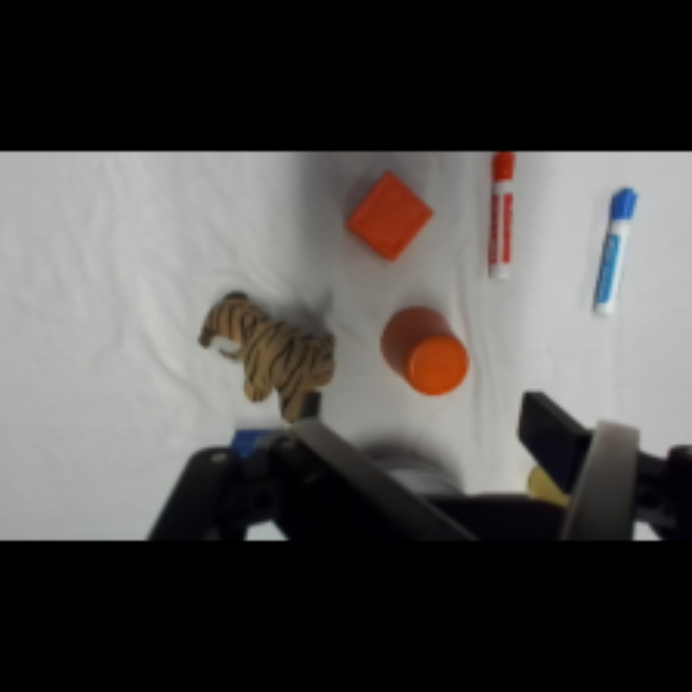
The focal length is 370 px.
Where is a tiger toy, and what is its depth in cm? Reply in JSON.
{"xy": [279, 356], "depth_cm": 33.0}
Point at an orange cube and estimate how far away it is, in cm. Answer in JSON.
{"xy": [390, 217], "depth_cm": 32.9}
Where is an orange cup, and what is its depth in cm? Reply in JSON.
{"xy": [418, 344], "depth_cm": 32.8}
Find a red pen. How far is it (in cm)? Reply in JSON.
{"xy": [502, 168], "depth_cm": 35.7}
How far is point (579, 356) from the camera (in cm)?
42.6
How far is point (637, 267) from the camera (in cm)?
40.6
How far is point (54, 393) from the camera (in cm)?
39.7
